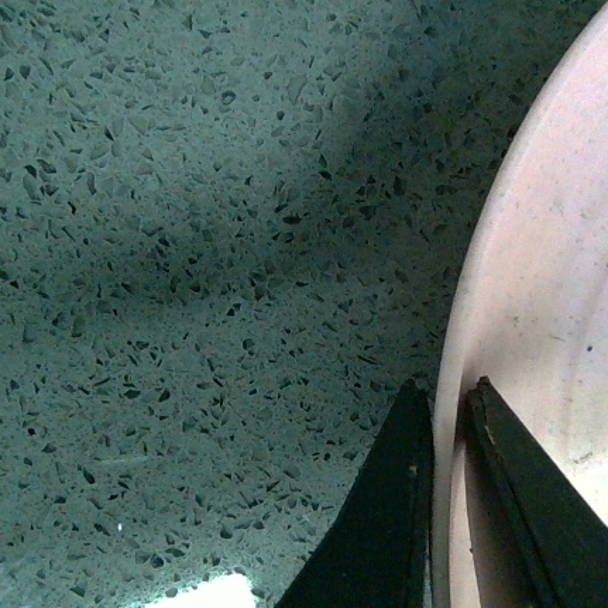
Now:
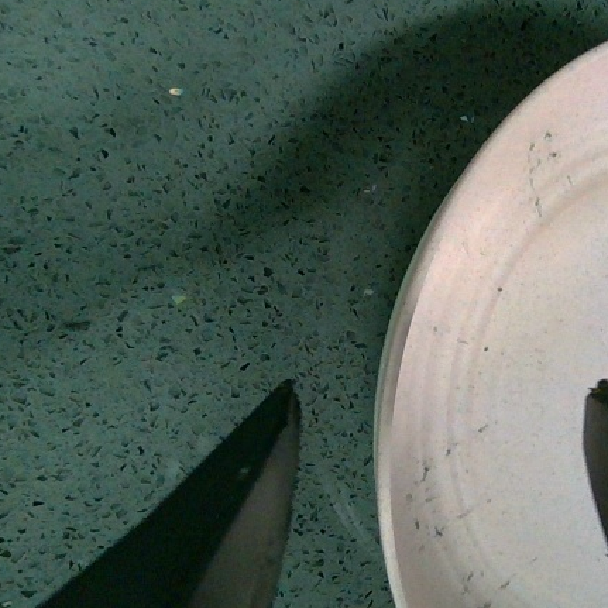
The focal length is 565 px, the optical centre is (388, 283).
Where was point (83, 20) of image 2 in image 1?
out of view
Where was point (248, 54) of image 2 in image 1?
out of view
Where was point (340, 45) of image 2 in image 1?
out of view
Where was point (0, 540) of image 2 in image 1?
out of view
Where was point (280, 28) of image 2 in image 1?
out of view
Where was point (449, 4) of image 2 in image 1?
out of view
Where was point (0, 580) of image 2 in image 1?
out of view
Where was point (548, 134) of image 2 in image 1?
moved
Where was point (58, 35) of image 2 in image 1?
out of view
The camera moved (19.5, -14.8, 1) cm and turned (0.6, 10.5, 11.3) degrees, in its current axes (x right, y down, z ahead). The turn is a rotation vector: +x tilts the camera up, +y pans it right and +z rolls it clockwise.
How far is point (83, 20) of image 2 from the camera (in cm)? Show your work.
Match in image 1: out of view, so can't triangulate
Estimated depth ≈ 14.7 cm
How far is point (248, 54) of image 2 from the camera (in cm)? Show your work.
Match in image 1: out of view, so can't triangulate
Estimated depth ≈ 16.0 cm
